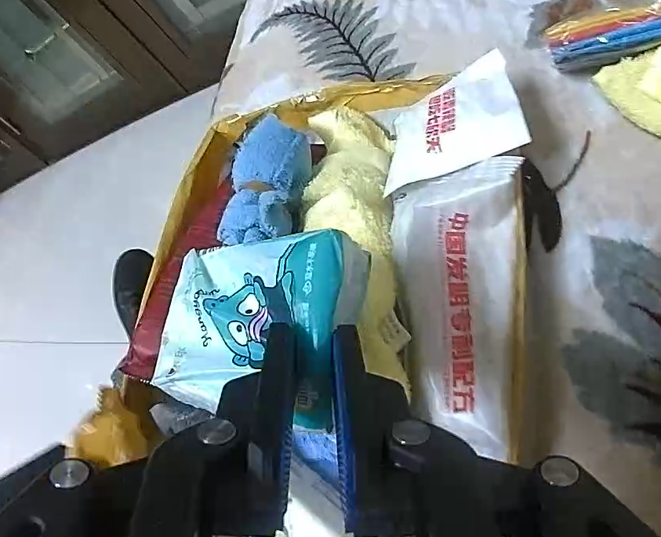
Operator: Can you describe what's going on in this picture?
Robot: A black two-jawed gripper is held over an open box filled with soft cloths and printed packets, resting on a pale leaf-patterned fabric.
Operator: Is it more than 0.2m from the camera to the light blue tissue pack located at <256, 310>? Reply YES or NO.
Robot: NO
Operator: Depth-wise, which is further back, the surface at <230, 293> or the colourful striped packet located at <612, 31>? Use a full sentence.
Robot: From the camera's viewpoint, the farther of the surface at <230, 293> and the colourful striped packet located at <612, 31> is the colourful striped packet located at <612, 31>.
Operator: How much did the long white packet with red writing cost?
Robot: Can't tell from the photo
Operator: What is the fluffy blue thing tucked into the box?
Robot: A rolled-up blue cloth
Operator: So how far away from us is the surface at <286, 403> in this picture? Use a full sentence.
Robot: The surface at <286, 403> has a depth from the camera of 0.096m.
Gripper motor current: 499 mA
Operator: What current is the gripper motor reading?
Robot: The gripper motor current is 499 mA.
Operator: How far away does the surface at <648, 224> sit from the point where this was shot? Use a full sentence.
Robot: The surface at <648, 224> lies at roughly 0.190m from the camera.
